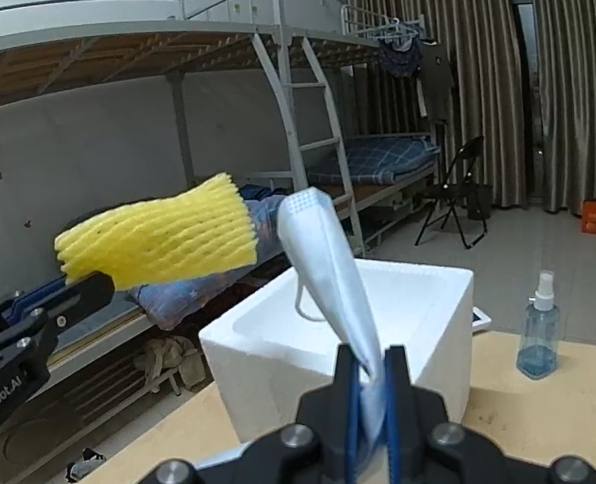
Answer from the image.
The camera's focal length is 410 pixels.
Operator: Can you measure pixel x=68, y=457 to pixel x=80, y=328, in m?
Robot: 0.543m
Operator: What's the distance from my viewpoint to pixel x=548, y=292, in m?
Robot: 0.365m
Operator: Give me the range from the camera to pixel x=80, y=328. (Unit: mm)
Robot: 1340mm
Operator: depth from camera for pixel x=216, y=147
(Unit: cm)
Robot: 280.8cm
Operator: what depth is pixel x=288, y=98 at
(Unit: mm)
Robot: 1759mm
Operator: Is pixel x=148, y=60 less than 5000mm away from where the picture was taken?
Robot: Yes
